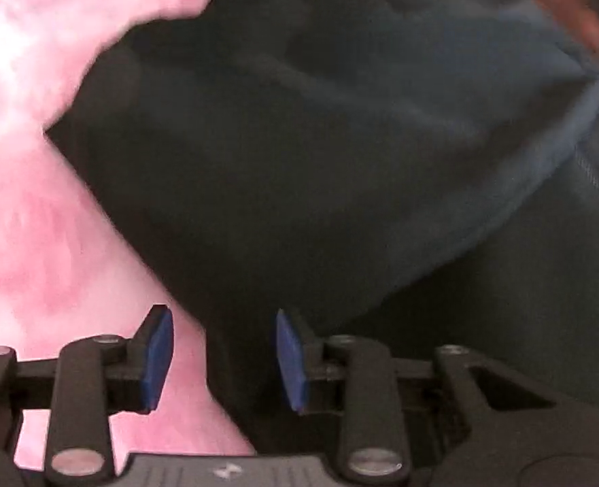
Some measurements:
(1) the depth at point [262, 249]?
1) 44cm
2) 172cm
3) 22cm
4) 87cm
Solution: 3)
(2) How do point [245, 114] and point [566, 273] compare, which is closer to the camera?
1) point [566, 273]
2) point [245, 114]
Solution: 1)
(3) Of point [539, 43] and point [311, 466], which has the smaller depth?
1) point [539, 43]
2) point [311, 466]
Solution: 2)
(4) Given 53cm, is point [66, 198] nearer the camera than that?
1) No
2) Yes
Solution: 2)
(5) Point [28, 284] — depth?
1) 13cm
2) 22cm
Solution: 2)
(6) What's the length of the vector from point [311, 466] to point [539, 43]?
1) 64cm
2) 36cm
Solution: 2)
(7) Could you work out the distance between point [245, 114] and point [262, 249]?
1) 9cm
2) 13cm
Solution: 1)
